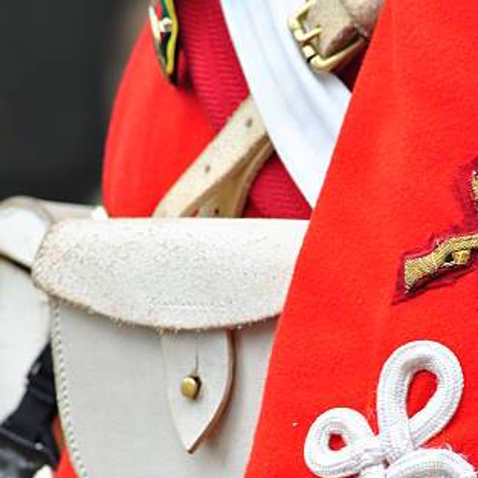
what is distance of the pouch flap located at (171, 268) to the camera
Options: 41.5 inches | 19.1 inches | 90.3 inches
41.5 inches
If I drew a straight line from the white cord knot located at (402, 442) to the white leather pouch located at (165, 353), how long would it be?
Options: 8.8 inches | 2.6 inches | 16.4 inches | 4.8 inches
8.8 inches
